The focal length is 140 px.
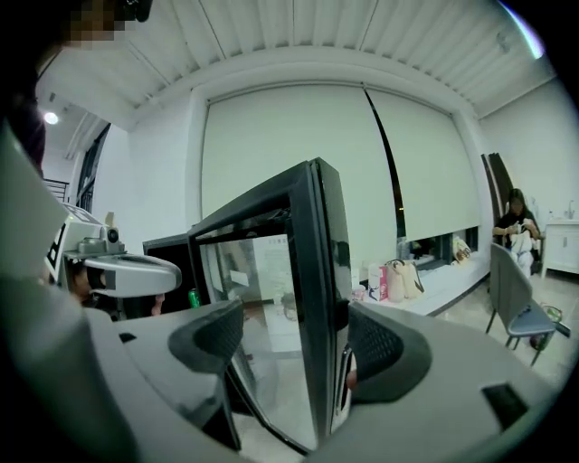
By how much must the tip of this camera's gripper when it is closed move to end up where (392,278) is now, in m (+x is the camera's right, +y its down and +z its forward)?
(0.792, 0.305, 0.803)

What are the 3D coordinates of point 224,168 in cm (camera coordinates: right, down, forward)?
(-59.5, -56.4, 106.6)

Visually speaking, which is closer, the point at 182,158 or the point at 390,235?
the point at 182,158

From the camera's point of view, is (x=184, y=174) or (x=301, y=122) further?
(x=301, y=122)

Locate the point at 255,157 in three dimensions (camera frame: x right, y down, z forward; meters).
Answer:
(-0.319, -0.647, 1.071)

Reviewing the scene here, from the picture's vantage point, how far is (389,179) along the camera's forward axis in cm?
110.8

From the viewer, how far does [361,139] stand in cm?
109.0

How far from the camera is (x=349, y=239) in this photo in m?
1.113

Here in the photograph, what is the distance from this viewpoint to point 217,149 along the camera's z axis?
1.062m

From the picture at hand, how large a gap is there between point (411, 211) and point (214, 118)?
2.206 m

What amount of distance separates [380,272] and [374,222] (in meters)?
0.444

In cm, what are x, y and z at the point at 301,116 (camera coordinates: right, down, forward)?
(8.7, -111.6, 107.2)

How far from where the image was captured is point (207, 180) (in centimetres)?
106.3

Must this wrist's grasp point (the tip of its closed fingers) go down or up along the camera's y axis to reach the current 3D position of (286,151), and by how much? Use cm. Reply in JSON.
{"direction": "up", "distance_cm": 75.5}

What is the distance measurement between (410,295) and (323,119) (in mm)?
1738

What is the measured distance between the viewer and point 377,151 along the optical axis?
1.097 meters

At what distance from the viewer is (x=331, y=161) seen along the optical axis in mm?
1091

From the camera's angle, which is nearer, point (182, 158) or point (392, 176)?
point (182, 158)

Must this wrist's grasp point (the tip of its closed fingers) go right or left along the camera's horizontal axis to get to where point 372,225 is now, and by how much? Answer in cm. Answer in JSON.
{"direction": "right", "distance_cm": 71.5}

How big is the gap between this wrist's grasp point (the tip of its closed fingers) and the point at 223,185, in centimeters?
121.7

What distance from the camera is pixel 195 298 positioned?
0.565 m

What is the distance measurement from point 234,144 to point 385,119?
5.267ft

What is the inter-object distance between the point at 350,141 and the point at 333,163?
12.36 inches

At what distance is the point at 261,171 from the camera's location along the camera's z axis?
3.524 ft

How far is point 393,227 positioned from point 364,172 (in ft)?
1.910
